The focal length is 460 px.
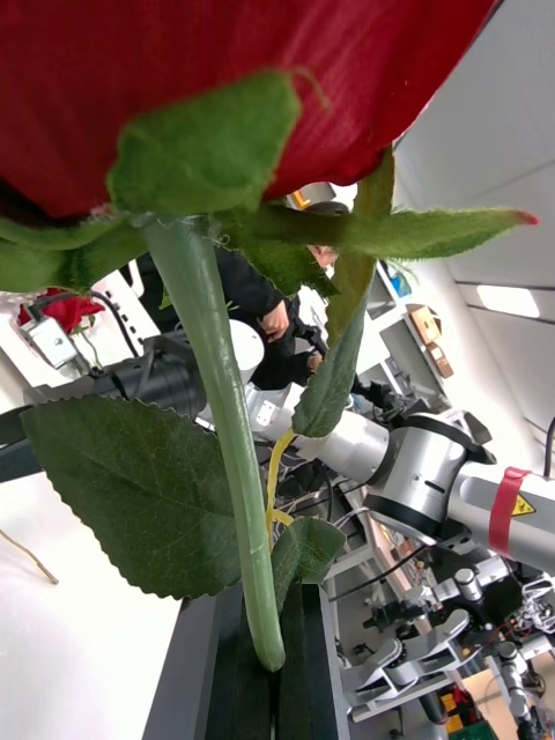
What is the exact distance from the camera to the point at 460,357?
4.92m

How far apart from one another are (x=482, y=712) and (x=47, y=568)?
14.986 ft

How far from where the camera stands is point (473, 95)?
131.23 inches

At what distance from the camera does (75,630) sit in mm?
478

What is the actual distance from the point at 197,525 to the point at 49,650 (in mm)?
461

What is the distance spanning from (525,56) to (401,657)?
346.0 cm

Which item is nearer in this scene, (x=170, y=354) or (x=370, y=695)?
(x=170, y=354)

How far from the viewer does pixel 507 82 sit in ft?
9.76

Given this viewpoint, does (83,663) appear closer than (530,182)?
Yes

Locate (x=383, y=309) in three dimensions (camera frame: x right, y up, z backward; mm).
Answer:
(1173, 662, -4921)

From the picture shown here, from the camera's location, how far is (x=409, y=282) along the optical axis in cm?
480.5

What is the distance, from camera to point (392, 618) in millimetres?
2252

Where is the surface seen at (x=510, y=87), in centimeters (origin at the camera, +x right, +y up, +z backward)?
(156.0, 187.9, -297.1)

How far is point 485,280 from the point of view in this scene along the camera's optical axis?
4.48 m

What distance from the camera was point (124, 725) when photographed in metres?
0.47

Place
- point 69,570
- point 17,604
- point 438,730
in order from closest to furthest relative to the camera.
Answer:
point 17,604 → point 69,570 → point 438,730

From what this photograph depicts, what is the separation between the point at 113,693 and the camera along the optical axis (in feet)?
1.58

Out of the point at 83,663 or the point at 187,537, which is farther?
the point at 83,663

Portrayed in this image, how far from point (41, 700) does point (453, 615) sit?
226.4cm

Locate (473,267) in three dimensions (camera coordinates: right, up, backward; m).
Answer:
(2.014, 1.044, -4.583)

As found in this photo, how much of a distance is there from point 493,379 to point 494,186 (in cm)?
211.4

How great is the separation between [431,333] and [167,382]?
15.800 feet

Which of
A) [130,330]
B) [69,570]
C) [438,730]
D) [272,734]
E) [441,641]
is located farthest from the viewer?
[438,730]
